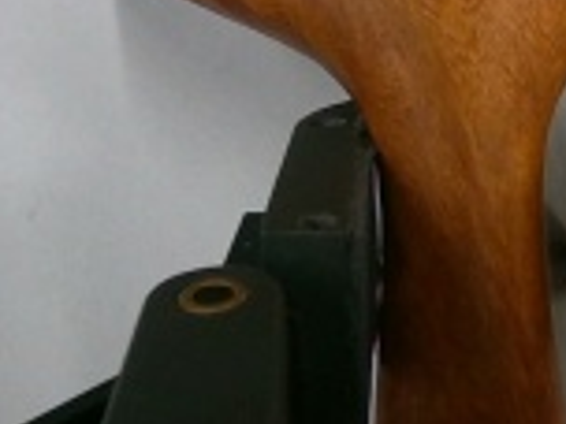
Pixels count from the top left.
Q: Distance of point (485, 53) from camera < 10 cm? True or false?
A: True.
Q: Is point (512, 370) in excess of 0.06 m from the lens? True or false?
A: True.
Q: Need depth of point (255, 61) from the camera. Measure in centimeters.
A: 12 cm.
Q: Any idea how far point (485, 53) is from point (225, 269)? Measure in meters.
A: 0.03 m.
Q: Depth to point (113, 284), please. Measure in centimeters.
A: 12 cm.
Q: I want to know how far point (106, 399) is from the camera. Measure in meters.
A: 0.07 m.
